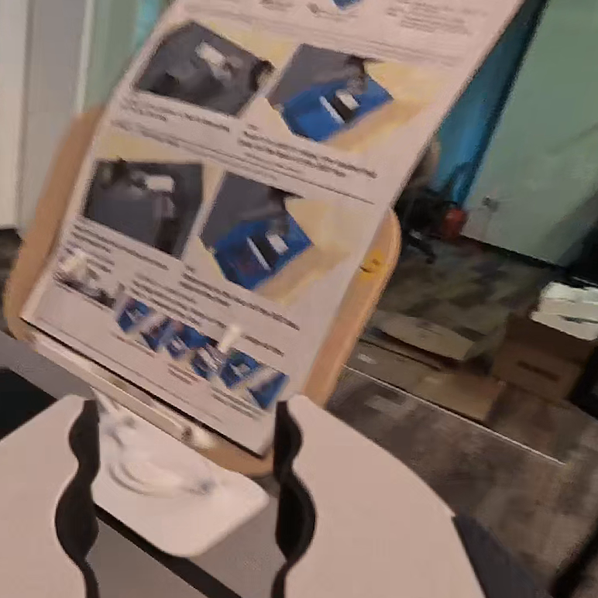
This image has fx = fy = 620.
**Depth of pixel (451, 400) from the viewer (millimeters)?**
Looks like 3056 millimeters.

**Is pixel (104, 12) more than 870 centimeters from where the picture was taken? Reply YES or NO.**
NO

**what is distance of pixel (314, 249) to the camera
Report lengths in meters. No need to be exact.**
That's 0.49 meters.

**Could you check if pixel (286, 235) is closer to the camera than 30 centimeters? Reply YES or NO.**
NO

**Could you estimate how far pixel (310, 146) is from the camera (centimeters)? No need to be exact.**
Roughly 52 centimeters.

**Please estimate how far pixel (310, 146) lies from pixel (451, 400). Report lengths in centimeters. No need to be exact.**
270 centimeters or so.

